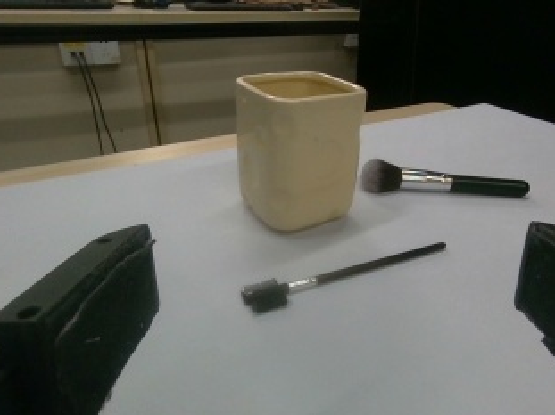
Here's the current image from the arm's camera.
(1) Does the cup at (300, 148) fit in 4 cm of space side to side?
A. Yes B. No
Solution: B. No
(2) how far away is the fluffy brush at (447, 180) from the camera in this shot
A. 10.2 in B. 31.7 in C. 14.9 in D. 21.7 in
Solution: C. 14.9 in
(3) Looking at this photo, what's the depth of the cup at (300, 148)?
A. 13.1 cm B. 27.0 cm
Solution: B. 27.0 cm
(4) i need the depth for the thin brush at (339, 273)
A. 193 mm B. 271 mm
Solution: B. 271 mm
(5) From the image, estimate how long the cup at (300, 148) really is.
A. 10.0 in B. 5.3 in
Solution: B. 5.3 in
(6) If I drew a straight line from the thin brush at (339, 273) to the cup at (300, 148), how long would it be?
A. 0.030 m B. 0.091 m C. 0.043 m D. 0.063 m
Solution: B. 0.091 m
